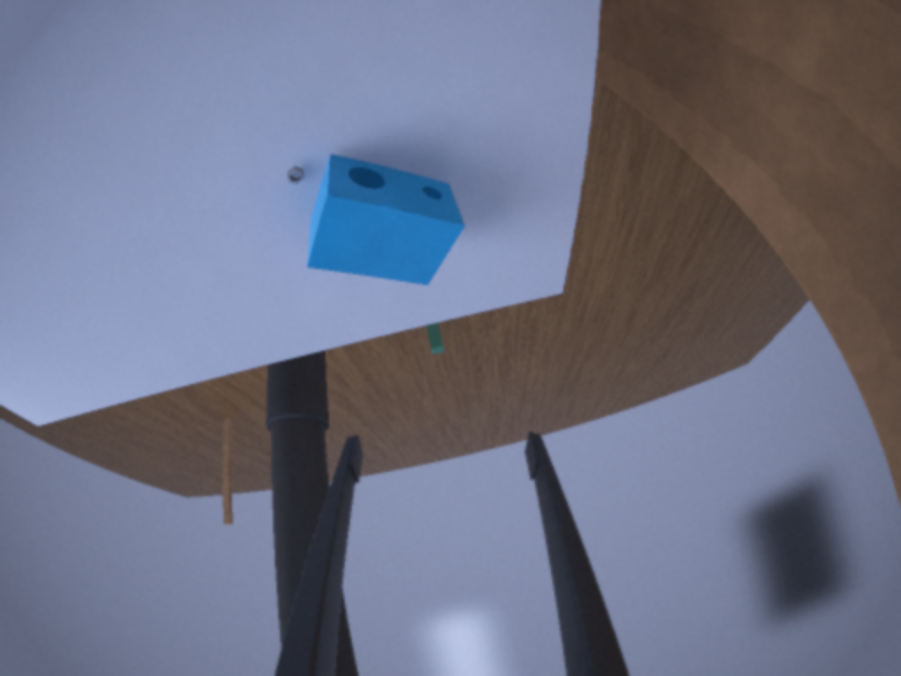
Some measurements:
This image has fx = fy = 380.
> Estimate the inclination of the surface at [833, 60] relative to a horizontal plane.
90°
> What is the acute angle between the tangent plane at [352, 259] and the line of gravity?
90°
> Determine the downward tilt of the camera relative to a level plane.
32°
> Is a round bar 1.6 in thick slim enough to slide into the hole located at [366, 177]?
no
